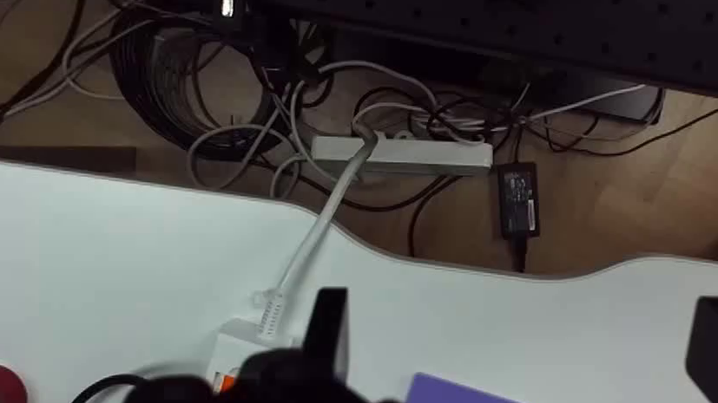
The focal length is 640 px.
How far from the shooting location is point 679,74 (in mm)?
406

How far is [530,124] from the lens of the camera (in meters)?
1.253

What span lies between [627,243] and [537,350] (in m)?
0.897

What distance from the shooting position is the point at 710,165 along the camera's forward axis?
1.227 m

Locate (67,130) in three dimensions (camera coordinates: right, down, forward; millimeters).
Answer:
(-587, -141, 1346)

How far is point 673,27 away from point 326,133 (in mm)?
922

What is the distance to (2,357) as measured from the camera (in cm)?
48.8

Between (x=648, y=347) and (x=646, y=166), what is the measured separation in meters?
0.886

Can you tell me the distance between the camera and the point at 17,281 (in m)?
0.483

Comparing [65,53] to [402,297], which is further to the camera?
[65,53]

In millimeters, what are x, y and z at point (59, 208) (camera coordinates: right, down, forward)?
(-215, 6, 477)

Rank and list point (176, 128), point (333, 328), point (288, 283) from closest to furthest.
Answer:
point (333, 328) → point (288, 283) → point (176, 128)

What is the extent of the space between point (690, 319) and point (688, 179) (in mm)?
899

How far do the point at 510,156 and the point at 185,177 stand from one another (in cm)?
65.8

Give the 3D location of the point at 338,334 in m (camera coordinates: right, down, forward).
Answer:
(-0.004, 0.028, 0.132)

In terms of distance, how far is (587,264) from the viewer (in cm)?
126.1

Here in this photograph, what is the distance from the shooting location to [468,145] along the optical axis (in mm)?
1200

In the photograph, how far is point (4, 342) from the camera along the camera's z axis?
487 mm

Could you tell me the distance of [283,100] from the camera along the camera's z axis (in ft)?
4.155

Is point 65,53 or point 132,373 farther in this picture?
point 65,53

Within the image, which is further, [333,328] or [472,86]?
[472,86]

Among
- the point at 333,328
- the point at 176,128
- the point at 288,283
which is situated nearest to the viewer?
the point at 333,328

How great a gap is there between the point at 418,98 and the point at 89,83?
0.658 meters
